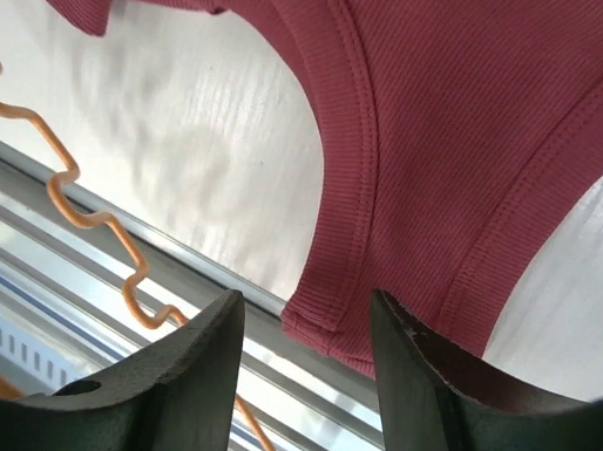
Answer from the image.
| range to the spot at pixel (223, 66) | 17.5 cm |
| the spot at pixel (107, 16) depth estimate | 17.4 cm |
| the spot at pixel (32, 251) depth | 26.6 cm |
